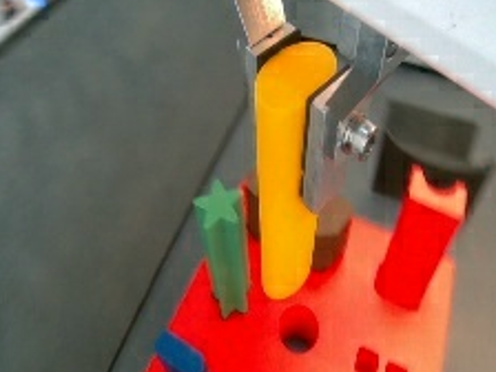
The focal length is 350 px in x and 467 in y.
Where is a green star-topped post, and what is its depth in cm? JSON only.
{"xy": [220, 211], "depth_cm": 24.3}
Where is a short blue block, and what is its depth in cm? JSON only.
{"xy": [187, 370], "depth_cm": 24.3}
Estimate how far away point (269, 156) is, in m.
0.135
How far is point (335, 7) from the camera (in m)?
0.587
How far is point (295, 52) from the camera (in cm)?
13.6
